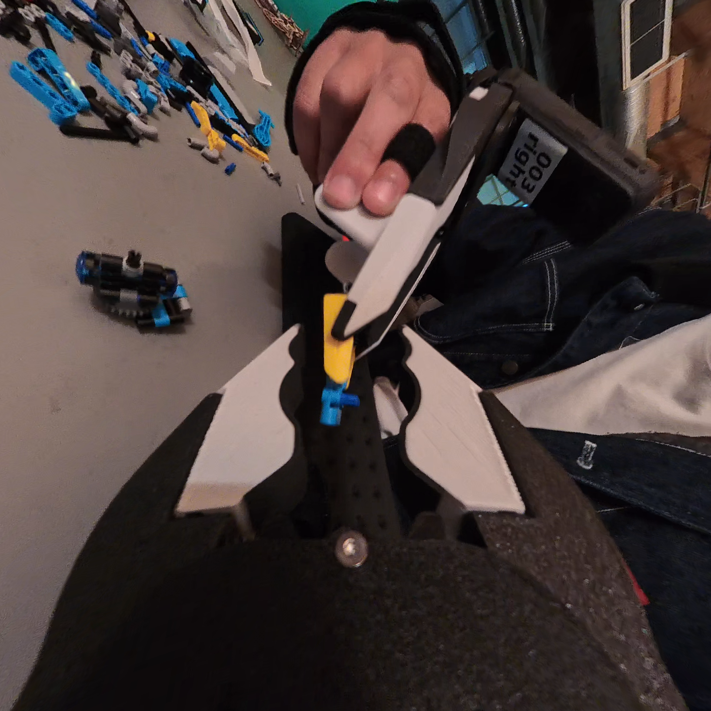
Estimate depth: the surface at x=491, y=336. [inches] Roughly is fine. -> That's 14 in.
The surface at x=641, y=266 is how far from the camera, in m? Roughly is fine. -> Roughly 0.28 m from the viewpoint.
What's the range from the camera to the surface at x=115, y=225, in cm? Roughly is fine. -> About 19 cm.
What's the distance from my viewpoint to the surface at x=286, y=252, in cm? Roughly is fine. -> It's roughly 33 cm from the lens.
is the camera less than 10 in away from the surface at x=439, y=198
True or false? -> true
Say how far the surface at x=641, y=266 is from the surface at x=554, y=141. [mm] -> Straight line: 210 mm.
